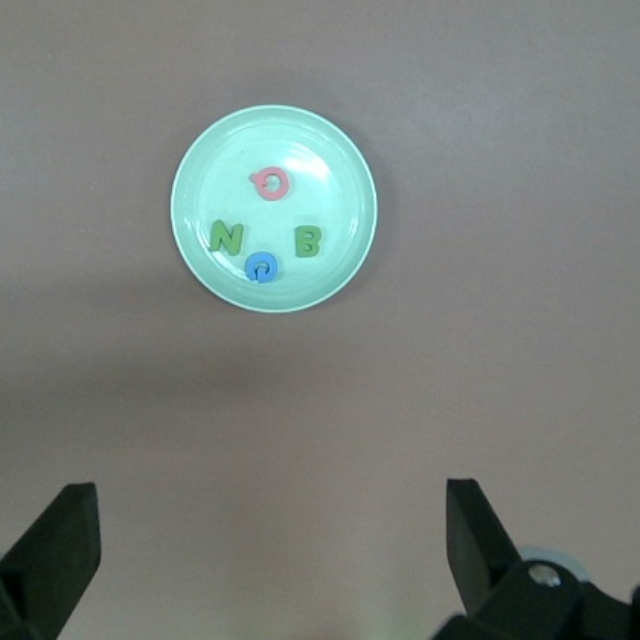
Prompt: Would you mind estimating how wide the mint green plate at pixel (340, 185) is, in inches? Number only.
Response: 8

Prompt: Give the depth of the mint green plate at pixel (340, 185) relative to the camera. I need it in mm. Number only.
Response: 579

